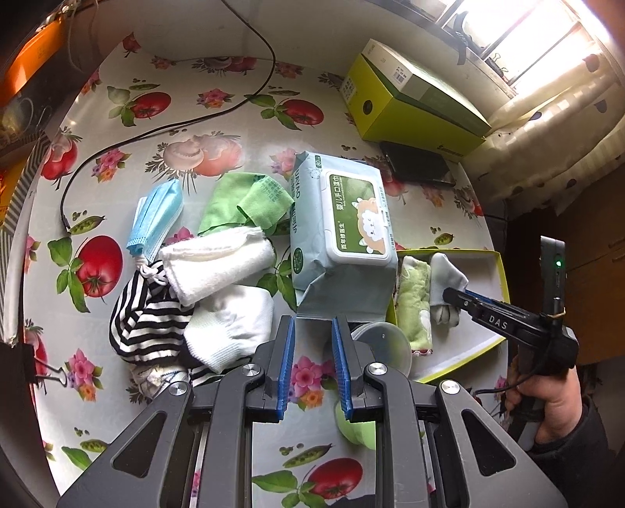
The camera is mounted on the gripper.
Estimate how far the point at (234, 248) lies from the point at (461, 382) in the physical scene.
14.2 in
depth from camera for the point at (234, 248)
7.8 in
If you measured straight from the point at (164, 123) to the point at (374, 250) with a ruler, what would you get?
12.5 in
How much further away from here is the point at (495, 290) than the point at (214, 258)?
6.2 in
Is the point at (374, 250) or the point at (461, 382) the nearer one?
the point at (374, 250)
Give the depth of the point at (447, 269) relative to the camera.
9.7 in
Give the depth of the point at (164, 123) relative to the camera.
9.7 in
How far is the point at (495, 290) away from the point at (447, 269)?
8.2 in
